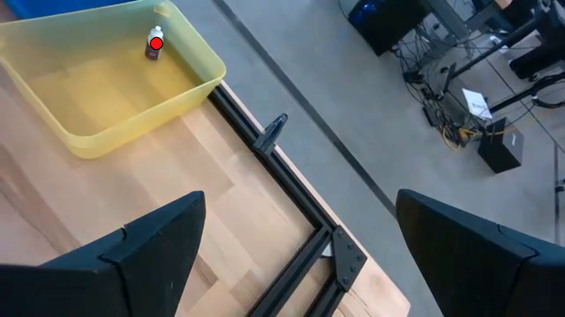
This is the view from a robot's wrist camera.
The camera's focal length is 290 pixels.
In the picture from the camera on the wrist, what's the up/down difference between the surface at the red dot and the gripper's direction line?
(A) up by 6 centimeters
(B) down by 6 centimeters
A
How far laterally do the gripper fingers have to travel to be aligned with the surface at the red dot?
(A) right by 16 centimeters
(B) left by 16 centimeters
B
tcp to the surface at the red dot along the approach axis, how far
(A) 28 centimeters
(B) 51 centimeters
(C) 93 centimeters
A
